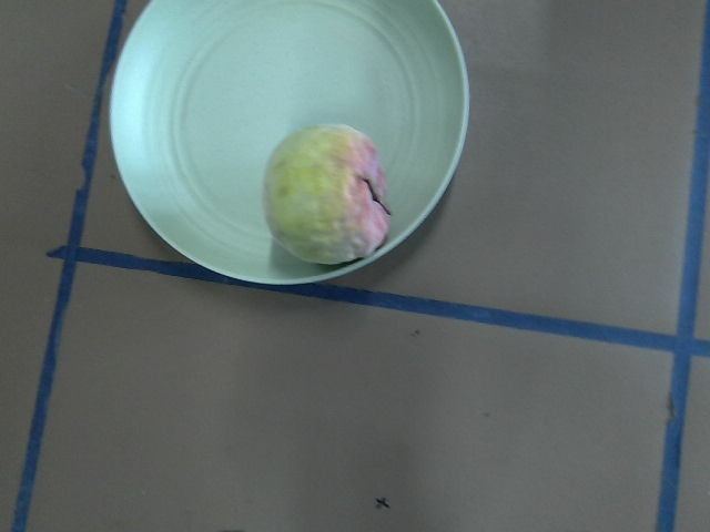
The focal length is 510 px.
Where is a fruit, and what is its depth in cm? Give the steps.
Location: (326, 210)
Endpoints: (316, 125), (333, 262)
Apparent size = sqrt((333 - 316)^2 + (262 - 125)^2) = 138 px
Actual size: about 7.6 cm
Distance from the camera = focal length * actual size / apparent size = 510 * 7.6 / 138 = 28.1 cm
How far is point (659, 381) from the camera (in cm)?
30.9
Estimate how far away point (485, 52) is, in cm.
33.9
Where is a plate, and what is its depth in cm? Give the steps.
Location: (217, 78)
Endpoints: (112, 141), (463, 141)
Apparent size = 463 - 112 = 351 px
Actual size: about 22.3 cm
Distance from the camera = focal length * actual size / apparent size = 510 * 22.3 / 351 = 32.4 cm
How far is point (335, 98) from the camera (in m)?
0.344
